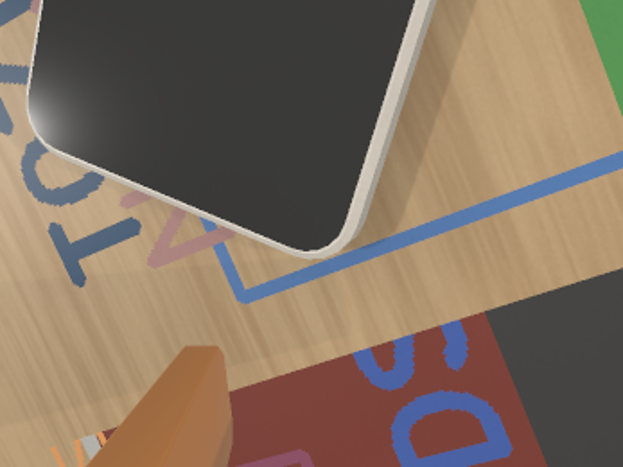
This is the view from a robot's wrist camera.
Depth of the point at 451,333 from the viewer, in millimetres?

Its depth is about 147 mm.

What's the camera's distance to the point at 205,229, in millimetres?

The point at 205,229 sits about 161 mm away.

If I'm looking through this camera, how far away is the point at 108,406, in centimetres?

About 18.2 cm from the camera.

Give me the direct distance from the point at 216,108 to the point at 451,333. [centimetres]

Close to 6.1 cm.

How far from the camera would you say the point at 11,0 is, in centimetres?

Approximately 16.5 cm.

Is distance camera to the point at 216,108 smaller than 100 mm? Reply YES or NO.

NO

